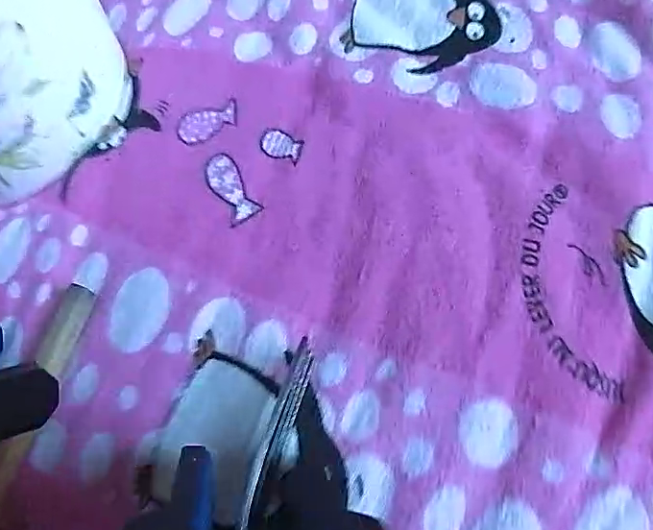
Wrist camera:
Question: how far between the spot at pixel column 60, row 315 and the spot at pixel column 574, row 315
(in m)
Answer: About 0.14 metres.

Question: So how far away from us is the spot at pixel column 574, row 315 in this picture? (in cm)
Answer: The camera is 13 centimetres from the spot at pixel column 574, row 315.

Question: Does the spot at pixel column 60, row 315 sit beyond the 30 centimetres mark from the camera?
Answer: No.

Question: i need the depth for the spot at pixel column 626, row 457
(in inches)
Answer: I'd estimate 4 inches.

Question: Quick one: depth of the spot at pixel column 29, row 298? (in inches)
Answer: Roughly 7 inches from the viewpoint.

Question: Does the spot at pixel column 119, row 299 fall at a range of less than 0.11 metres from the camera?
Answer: No.

